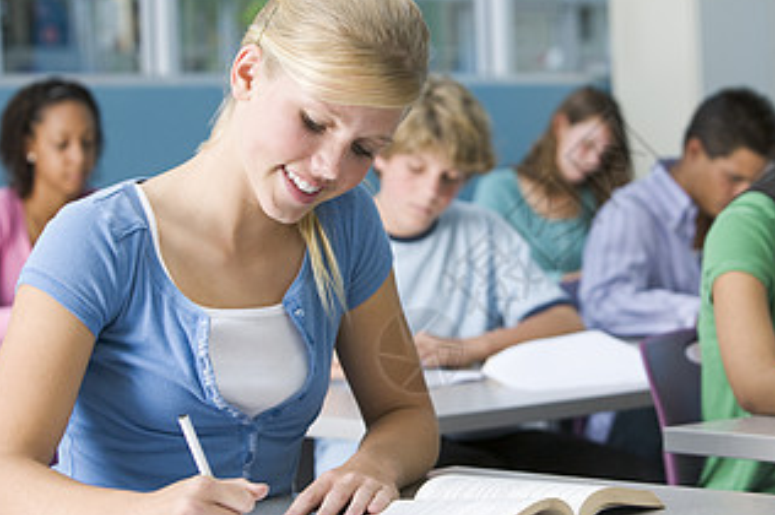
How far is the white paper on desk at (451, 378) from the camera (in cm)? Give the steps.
Endpoints: (425, 379), (484, 374)
Physical span ≈ 11.0 cm
Span in the image = sqrt((484 - 425)^2 + (379 - 374)^2) = 59 px
Focal length ≈ 1580 px
Depth = focal length * physical span / span in the image = 1580 * 11.0 / 59 = 294.6 cm
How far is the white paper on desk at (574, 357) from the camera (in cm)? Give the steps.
Endpoints: (481, 368), (643, 361)
Physical span ≈ 29.9 cm
Span in the image = sqrt((643 - 481)^2 + (368 - 361)^2) = 162 px
Depth = focal length * physical span / span in the image = 1580 * 29.9 / 162 = 291.6 cm
